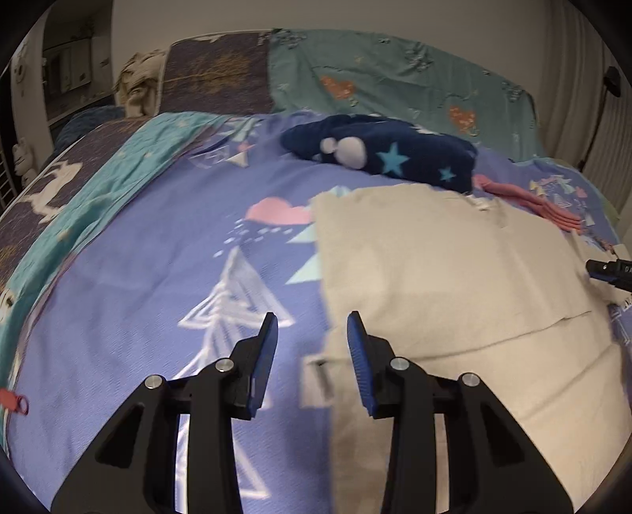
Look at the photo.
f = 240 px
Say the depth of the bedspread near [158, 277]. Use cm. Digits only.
21.4
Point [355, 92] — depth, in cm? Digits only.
81.2
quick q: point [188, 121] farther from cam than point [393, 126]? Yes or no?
Yes
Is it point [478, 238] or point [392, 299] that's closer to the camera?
point [392, 299]
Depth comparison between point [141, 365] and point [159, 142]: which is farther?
point [159, 142]
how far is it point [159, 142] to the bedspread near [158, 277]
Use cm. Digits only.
37.6
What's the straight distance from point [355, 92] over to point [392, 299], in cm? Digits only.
95.0
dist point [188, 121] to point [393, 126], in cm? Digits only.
47.5
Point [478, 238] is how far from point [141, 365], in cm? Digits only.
35.2
